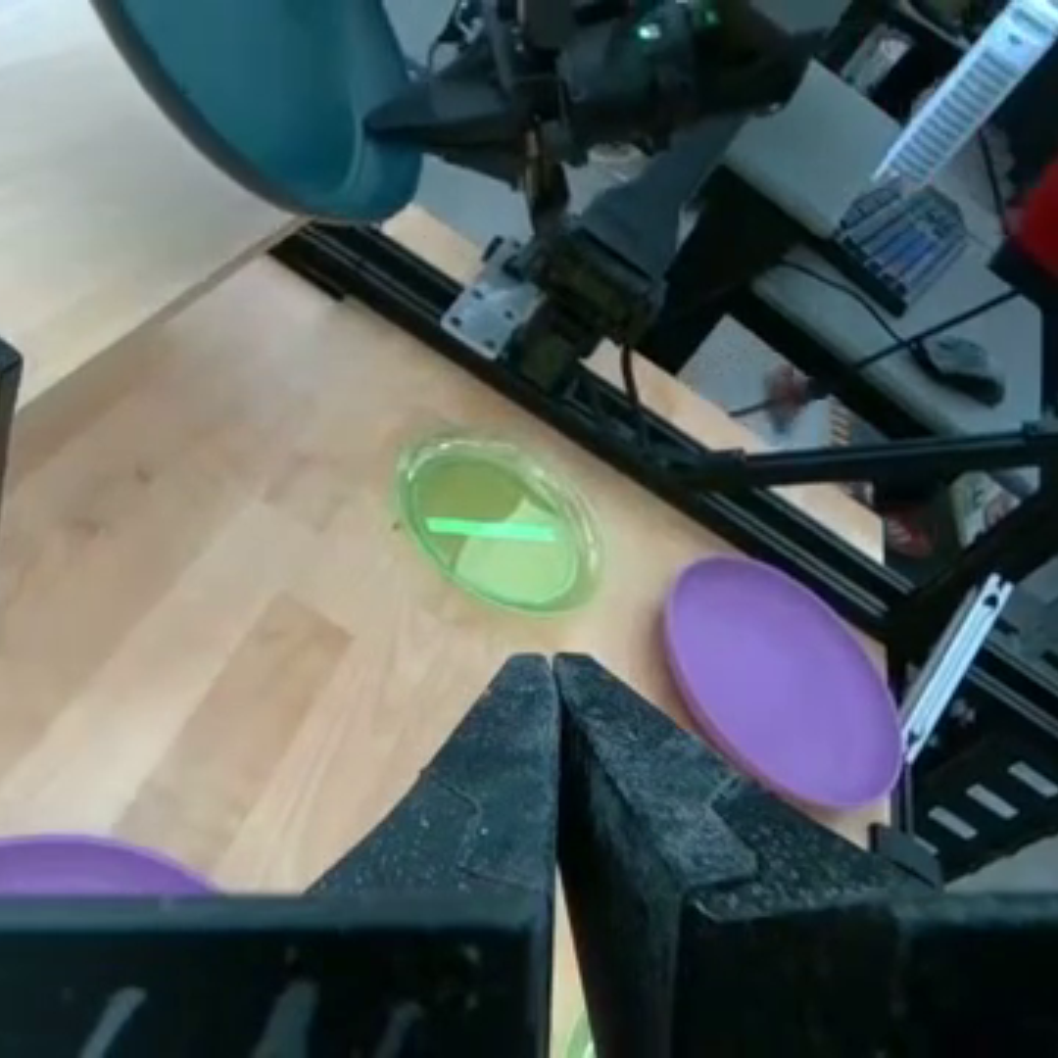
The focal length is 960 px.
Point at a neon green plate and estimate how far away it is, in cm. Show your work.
Position in the image: (495, 515)
Edges: (400, 458), (593, 587)
Apparent span = sqrt((593 - 400)^2 + (587 - 458)^2) = 232 px
True span: about 15.5 cm
Depth = focal length * true span / apparent span = 960 * 15.5 / 232 = 64.1 cm
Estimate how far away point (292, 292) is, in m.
0.69
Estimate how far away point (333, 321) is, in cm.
69.1
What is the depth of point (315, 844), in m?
0.44
